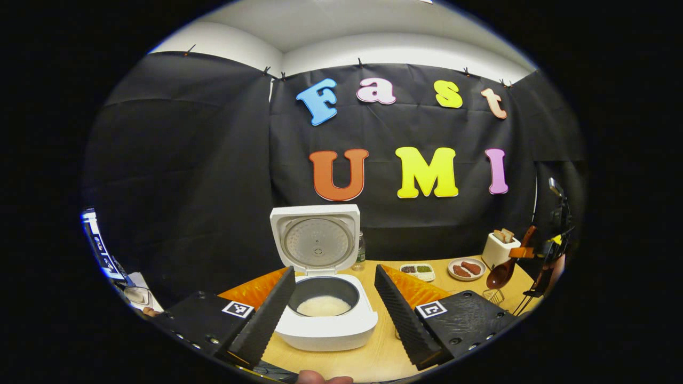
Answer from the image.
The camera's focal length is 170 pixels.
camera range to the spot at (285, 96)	846 mm.
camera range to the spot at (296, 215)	387 mm.
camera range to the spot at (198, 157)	535 mm.
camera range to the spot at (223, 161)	644 mm.
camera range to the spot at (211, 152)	585 mm.
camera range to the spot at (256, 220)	793 mm.
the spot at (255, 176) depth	790 mm.
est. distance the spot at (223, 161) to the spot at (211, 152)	83 mm.
